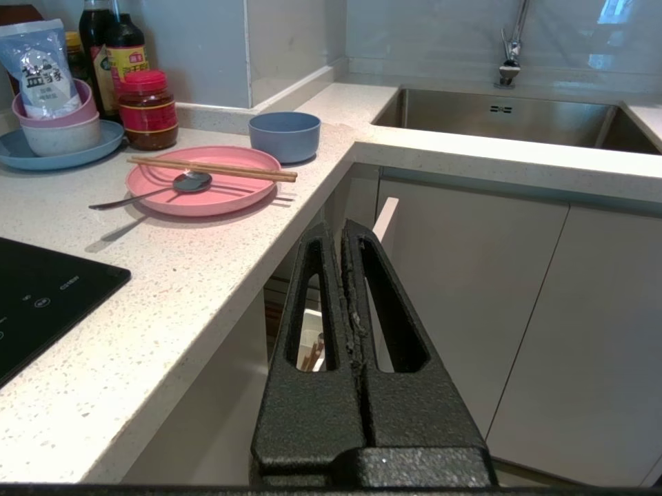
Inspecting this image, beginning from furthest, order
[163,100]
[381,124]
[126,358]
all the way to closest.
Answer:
[381,124], [163,100], [126,358]

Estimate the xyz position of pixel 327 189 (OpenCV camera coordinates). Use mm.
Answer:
(-7, -89, 679)

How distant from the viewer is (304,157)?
2.279 ft

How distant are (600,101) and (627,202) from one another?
0.492m

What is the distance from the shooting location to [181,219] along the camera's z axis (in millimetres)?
531

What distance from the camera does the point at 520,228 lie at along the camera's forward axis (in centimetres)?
81.0

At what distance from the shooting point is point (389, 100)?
106.6 cm

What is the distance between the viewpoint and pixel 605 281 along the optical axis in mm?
819

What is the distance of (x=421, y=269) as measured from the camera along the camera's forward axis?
0.909 m

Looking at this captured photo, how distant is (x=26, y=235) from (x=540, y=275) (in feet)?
2.678

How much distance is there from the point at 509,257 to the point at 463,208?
12.9cm

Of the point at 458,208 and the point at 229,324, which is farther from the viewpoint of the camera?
the point at 458,208

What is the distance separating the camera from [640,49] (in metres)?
1.111

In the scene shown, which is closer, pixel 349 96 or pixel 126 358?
pixel 126 358

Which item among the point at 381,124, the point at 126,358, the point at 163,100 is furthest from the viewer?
the point at 381,124

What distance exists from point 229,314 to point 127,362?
10.6 centimetres

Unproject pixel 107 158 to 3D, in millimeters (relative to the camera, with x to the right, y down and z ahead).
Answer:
(-356, -144, 685)

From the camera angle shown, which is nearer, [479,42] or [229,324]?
[229,324]

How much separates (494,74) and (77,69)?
1008 millimetres

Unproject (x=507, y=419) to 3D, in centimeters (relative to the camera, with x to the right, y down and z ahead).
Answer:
(40.8, 40.1, 106.7)

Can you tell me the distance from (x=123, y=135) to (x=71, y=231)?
11.17 inches

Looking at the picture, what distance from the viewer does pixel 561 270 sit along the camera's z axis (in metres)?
0.831

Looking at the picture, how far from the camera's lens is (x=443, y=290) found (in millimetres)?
924
